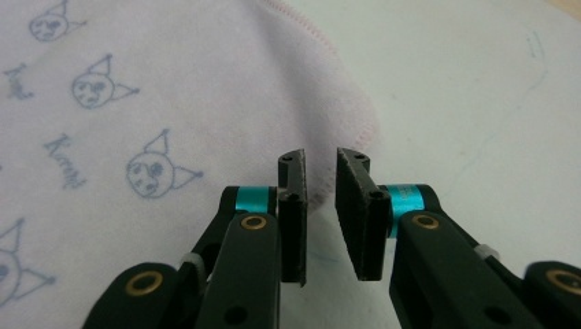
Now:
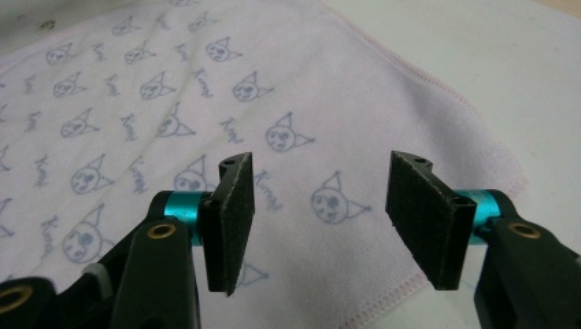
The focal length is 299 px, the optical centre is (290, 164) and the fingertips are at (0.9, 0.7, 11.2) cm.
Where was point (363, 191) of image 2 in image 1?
[196, 152]
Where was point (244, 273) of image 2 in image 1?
[18, 282]
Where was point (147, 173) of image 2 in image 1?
out of view
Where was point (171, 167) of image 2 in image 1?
out of view
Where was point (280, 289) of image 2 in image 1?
[70, 296]
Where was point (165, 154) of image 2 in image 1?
out of view
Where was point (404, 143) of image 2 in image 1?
[253, 89]
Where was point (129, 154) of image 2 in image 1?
out of view
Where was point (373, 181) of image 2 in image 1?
[209, 139]
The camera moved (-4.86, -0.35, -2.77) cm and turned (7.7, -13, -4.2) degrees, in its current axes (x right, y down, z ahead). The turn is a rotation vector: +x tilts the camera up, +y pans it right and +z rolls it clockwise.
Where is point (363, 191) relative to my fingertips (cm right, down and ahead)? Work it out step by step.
Match in image 1: (196, 152)
Lens distortion: small
Corrected for the turn = (196, 152) rotated by (-7.7, 13, 4.2) degrees = (266, 188)
Shift in x = 266 − 363 = -97 px
Pixels from centre = 266 − 290 = -24 px
Depth = (focal length × move right − pixels from centre × move ahead) ÷ shift = (299 × (-4.86) − (-24) × (-2.77)) ÷ (-97) = (-1453.14 − 66.48) ÷ (-97) = -1519.62 ÷ (-97) = 15.7 cm
Right of the camera = (x − centre x) × depth ÷ focal length = (363 − 290) × 15.7 ÷ 299 = 3.8 cm
Down from the camera = (y − centre y) × depth ÷ focal length = (191 − 164) × 15.7 ÷ 299 = 1.4 cm
From the fingertips = (right, down, depth) − fingertips = (3.8, 1.4, 15.7) − (0.9, 0.7, 11.2) = (2.9, 0.7, 4.5) cm
Between the fingers? no
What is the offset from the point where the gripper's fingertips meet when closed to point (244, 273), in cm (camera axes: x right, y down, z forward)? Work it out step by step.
Match in image 1: (18, 282)
Lens distortion: small
Corrected for the turn = (18, 282) rotated by (-7.7, 13, 4.2) degrees = (104, 291)
Shift in x = 104 − 244 = -140 px
Pixels from centre = 104 − 290 = -186 px
Depth = (focal length × move right − pixels from centre × move ahead) ÷ shift = (299 × (-4.86) − (-186) × (-2.77)) ÷ (-140) = (-1453.14 − 515.22) ÷ (-140) = -1968.36 ÷ (-140) = 14.1 cm
Right of the camera = (x − centre x) × depth ÷ focal length = (244 − 290) × 14.1 ÷ 299 = -2.2 cm
Down from the camera = (y − centre y) × depth ÷ focal length = (273 − 164) × 14.1 ÷ 299 = 5.1 cm
From the fingertips = (right, down, depth) − fingertips = (-2.2, 5.1, 14.1) − (0.9, 0.7, 11.2) = (-3.1, 4.4, 2.9) cm
Between the fingers? no
